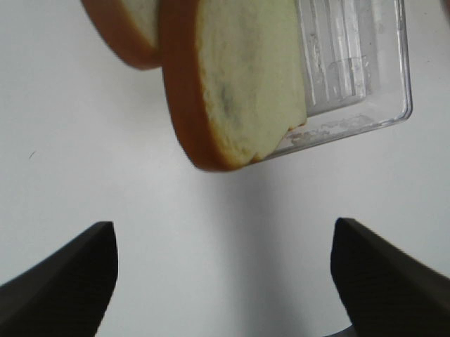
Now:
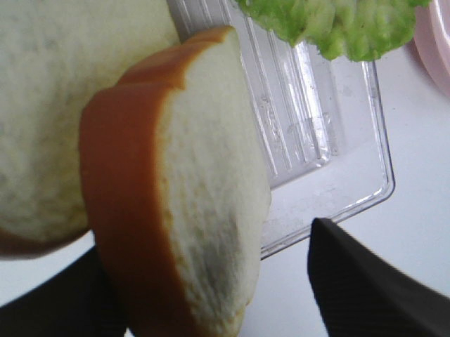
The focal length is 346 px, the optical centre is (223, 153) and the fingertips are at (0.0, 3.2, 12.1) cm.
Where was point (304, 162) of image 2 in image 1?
[340, 97]
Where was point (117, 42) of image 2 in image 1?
out of view
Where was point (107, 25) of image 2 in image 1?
out of view
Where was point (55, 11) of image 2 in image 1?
out of view
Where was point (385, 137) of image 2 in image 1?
[408, 67]
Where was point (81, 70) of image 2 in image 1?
out of view
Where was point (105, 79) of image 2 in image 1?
out of view
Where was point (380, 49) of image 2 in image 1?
out of view
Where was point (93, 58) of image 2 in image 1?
out of view
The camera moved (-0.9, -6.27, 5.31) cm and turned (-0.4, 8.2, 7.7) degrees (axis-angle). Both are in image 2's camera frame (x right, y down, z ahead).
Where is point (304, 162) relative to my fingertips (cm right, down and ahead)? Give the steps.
Match in image 1: (340, 97)
Lens distortion: small
Corrected for the turn = (340, 97) rotated by (0.4, -8.2, -7.7) degrees = (279, 85)
Parallax in y = 85 - 162 = -77 px
Pixels from centre = 85 - 153 = -68 px
Depth = (focal length * move down - pixels from centre * move ahead) / parallax = (346 * (-6.27) - (-68) * 5.31) / (-77) = (-2169.42 - (-361.08)) / (-77) = -1808.34 / (-77) = 23.5 cm
Right of the camera = (x - centre x) * depth / focal length = (304 - 223) * 23.5 / 346 = 5.5 cm
Down from the camera = (y - centre y) * depth / focal length = (162 - 153) * 23.5 / 346 = 0.6 cm
From the fingertips = (right, down, depth) - fingertips = (5.5, 0.6, 23.5) - (0.0, 3.2, 12.1) = (5.5, -2.6, 11.4) cm
Between the fingers? no
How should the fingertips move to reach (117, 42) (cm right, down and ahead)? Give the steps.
Match in image 1: out of view, so can't triangulate
Depth ~ 12.6 cm
Right of the camera = (x - centre x) * depth / focal length = (117 - 223) * 12.6 / 346 = -3.9 cm
Down from the camera = (y - centre y) * depth / focal length = (42 - 153) * 12.6 / 346 = -4.0 cm
From the fingertips = (right, down, depth) - fingertips = (-3.9, -4.0, 12.6) - (0.0, 3.2, 12.1) = (-3.9, -7.2, 0.5) cm
Between the fingers? no
